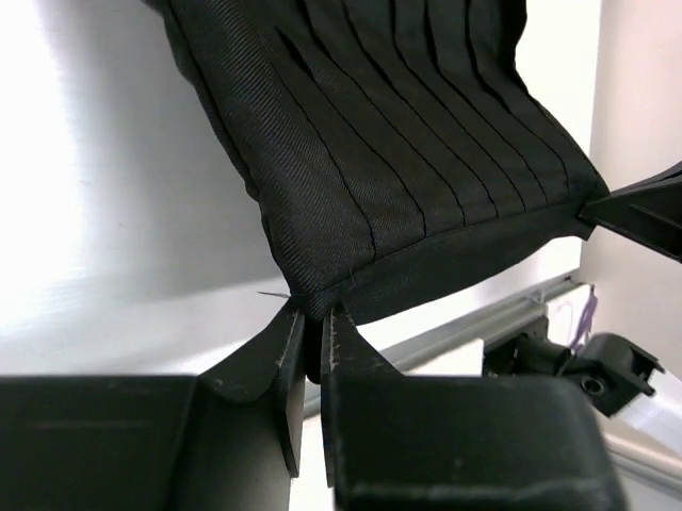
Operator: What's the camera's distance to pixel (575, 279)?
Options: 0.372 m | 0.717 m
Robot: 0.717 m
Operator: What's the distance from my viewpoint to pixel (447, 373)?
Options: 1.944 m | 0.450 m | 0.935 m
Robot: 0.450 m
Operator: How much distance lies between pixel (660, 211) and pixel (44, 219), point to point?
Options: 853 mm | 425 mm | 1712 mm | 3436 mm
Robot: 425 mm
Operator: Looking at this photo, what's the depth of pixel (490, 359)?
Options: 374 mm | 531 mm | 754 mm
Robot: 531 mm
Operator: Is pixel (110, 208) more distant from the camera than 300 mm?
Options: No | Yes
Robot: No
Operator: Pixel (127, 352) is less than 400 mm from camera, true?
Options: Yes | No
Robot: Yes
